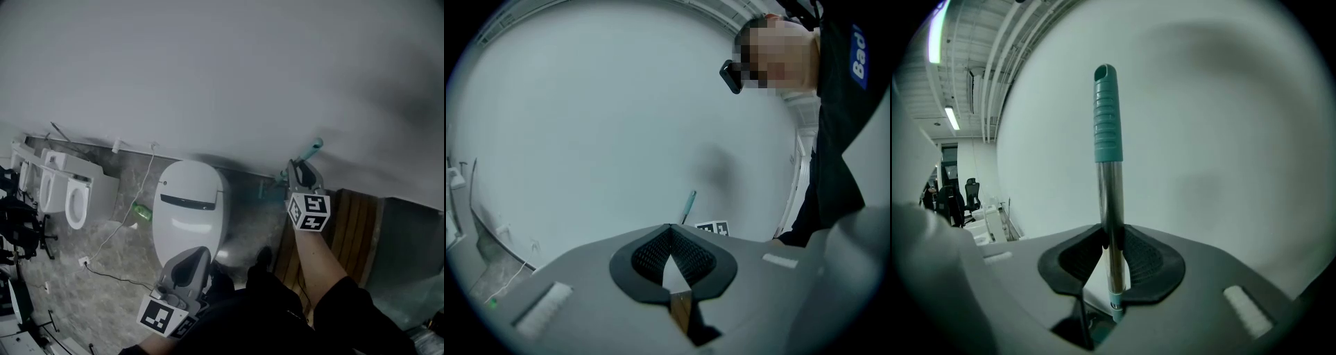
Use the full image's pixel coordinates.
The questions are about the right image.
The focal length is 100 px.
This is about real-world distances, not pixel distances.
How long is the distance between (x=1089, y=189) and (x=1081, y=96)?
25.1 cm

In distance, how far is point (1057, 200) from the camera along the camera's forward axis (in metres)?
0.33

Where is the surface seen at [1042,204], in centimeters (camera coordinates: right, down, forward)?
(-31.6, 14.8, 40.2)

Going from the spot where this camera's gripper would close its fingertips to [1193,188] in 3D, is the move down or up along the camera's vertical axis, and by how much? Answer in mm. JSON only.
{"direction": "up", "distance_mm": 27}

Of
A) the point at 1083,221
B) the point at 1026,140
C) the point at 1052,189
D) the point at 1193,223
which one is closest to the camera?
the point at 1193,223

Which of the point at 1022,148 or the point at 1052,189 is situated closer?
the point at 1052,189

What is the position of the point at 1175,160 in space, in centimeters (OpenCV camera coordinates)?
(9.9, -1.8, 15.3)

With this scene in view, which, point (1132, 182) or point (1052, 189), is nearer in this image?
point (1132, 182)

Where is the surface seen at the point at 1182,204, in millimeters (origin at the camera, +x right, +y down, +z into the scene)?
(114, 55, 151)

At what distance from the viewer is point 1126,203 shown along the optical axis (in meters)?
0.20

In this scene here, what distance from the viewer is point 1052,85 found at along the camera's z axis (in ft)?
1.05

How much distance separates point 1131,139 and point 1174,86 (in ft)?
0.41

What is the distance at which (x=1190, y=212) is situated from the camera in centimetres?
14.5

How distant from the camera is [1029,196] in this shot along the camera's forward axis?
47.2 centimetres

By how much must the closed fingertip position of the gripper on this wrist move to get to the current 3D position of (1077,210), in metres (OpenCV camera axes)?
(-0.099, 0.060, 0.180)

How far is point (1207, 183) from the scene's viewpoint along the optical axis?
0.424 ft

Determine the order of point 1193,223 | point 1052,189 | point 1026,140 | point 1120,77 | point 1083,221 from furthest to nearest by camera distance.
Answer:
1. point 1026,140
2. point 1052,189
3. point 1083,221
4. point 1120,77
5. point 1193,223

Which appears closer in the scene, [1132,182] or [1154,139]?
[1154,139]

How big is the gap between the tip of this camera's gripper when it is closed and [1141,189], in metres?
0.10

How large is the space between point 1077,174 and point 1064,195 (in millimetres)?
100

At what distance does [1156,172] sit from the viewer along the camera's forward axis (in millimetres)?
169

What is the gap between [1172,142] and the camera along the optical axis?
0.499 ft

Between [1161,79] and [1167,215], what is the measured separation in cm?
24.6

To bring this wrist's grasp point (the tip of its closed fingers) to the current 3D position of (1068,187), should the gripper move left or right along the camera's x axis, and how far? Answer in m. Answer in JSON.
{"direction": "left", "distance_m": 0.126}

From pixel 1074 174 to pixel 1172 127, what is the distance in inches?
9.98

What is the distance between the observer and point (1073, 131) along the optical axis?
265mm

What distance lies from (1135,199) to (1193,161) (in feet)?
0.39
